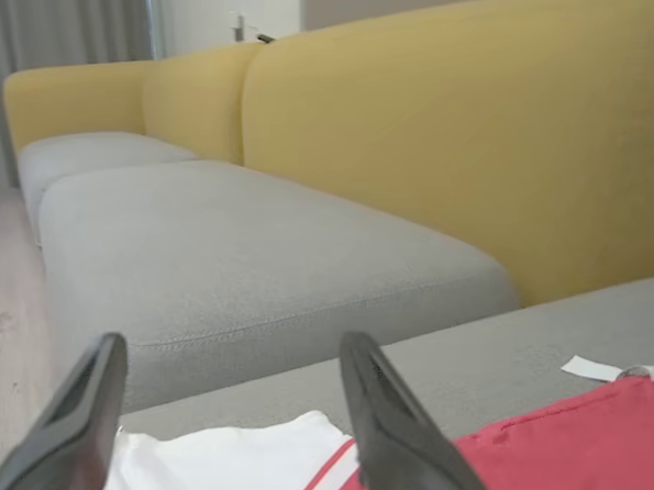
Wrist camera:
**Question:** What depth would a depth sensor at the camera report for point x=267, y=347? Answer in a sentence.
**Answer:** The photo places point x=267, y=347 at a depth of 556 mm.

**Question:** Depth ordering question: point x=534, y=74 in front of point x=372, y=277 relative to the camera? Return a boolean.
**Answer:** false

**Question:** In this picture, how far from the camera is point x=502, y=49? Answer in a sentence.
**Answer:** From the lens, point x=502, y=49 is about 830 mm away.

**Question:** Work out how far point x=297, y=268 is from the camera's viewpoint. Answer in a sentence.
**Answer:** Looking through the camera, point x=297, y=268 is about 658 mm away.

**Question:** Could you estimate how far point x=77, y=1 is from the camera? Answer in a sentence.
**Answer:** From the viewpoint of this photo, point x=77, y=1 is 3145 mm away.

